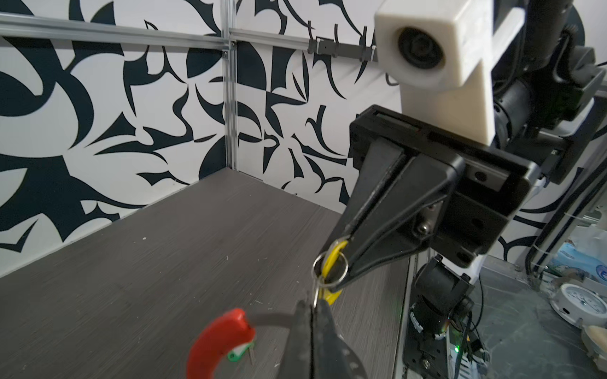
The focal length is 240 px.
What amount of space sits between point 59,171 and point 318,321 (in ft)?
2.300

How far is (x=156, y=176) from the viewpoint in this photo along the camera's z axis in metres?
0.733

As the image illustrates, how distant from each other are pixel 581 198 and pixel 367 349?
22.20 inches

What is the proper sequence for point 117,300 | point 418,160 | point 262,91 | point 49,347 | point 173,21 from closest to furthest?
point 418,160 → point 49,347 → point 117,300 → point 173,21 → point 262,91

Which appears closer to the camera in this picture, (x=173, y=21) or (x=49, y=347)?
(x=49, y=347)

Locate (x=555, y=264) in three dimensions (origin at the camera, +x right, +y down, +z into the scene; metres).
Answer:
(0.658, 0.184, 0.605)

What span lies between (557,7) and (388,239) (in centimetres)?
15.2

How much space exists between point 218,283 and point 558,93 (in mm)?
565

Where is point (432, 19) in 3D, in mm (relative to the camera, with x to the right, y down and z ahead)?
(41, -50, 72)

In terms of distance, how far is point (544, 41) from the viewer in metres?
0.133

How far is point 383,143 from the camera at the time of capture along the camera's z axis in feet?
0.446

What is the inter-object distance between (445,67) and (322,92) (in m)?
0.681

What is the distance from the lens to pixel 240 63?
0.815 meters

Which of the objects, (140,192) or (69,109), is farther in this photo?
(140,192)

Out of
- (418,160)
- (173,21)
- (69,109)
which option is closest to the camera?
(418,160)

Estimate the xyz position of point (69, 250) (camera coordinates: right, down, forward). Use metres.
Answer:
(-0.515, 0.126, 0.546)

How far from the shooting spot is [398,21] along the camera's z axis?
0.264 feet

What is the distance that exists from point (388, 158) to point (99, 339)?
527mm

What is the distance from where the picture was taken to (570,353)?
456 mm

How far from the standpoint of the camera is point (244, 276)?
534 millimetres

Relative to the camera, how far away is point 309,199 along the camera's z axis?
2.942 ft

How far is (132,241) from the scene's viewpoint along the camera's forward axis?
1.923ft
